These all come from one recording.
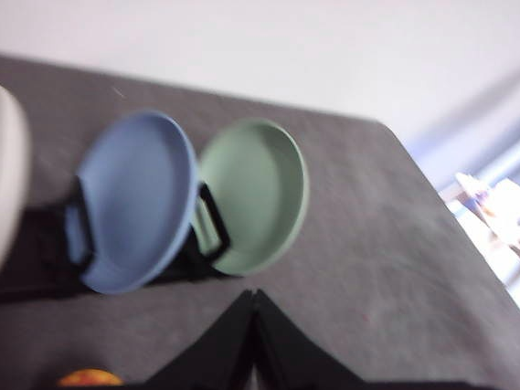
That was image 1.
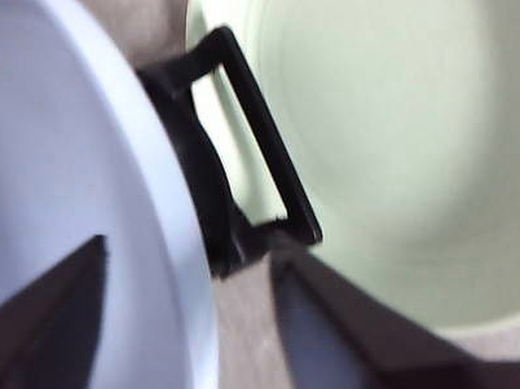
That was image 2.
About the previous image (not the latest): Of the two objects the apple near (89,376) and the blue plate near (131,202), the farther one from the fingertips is the blue plate.
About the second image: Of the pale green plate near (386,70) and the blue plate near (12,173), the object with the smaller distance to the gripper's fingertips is the blue plate.
